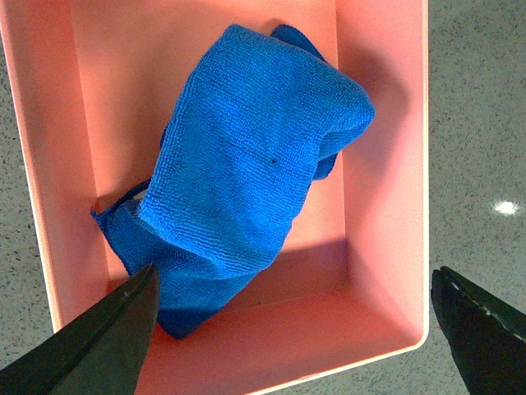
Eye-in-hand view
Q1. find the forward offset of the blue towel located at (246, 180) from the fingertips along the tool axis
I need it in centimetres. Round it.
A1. Approx. 11 cm

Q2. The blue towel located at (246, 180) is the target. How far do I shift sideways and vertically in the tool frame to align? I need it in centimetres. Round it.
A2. 2 cm to the left, then 2 cm down

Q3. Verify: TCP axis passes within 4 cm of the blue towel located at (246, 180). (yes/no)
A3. Yes

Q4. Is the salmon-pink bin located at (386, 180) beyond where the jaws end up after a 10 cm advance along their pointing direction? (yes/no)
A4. Yes

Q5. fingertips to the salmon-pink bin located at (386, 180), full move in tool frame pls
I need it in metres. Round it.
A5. 0.09 m to the right, then 0.05 m down, then 0.16 m forward

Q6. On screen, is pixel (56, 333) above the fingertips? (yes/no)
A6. No

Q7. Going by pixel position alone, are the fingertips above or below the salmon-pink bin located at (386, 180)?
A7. Below

